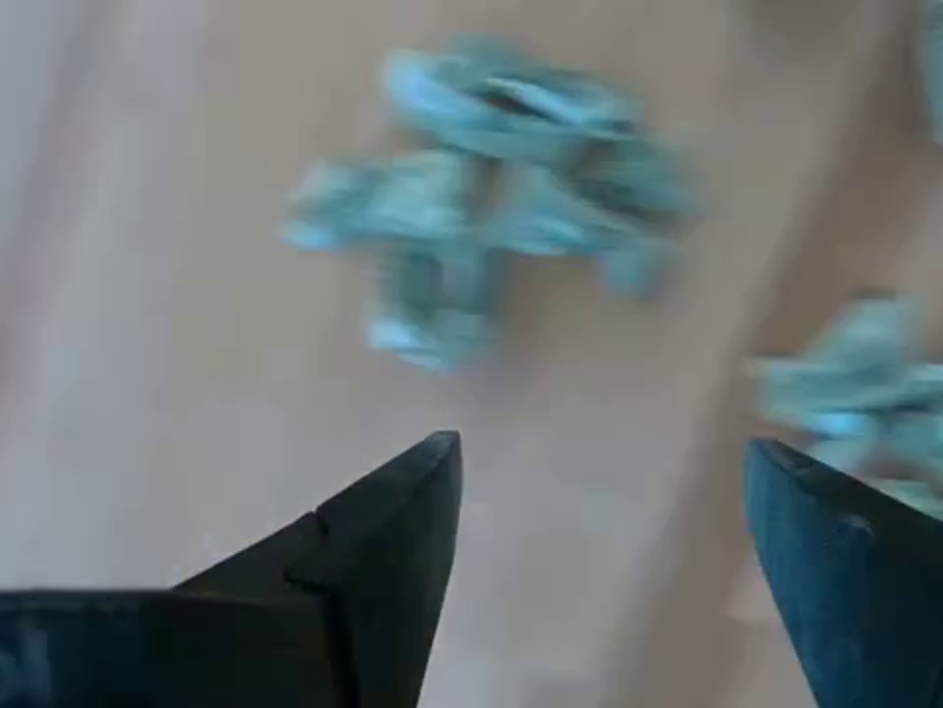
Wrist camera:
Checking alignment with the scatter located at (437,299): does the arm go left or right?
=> Left.
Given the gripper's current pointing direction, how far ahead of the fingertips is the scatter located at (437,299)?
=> 4.0 inches.
